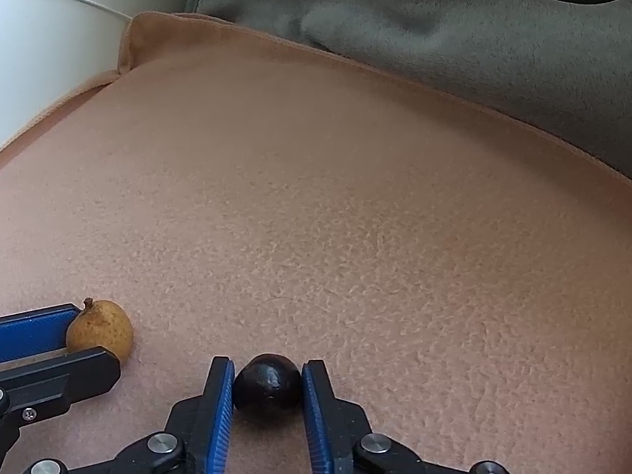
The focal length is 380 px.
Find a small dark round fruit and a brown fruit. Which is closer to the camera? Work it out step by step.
Small dark round fruit: pixel (266, 390), depth ~ 11.1 cm
Brown fruit: pixel (102, 326), depth ~ 13.2 cm
Depths: 11.1 < 13.2
Closer to the camera: small dark round fruit
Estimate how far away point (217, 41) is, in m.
0.26
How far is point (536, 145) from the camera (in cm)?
15.8
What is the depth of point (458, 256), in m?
0.14
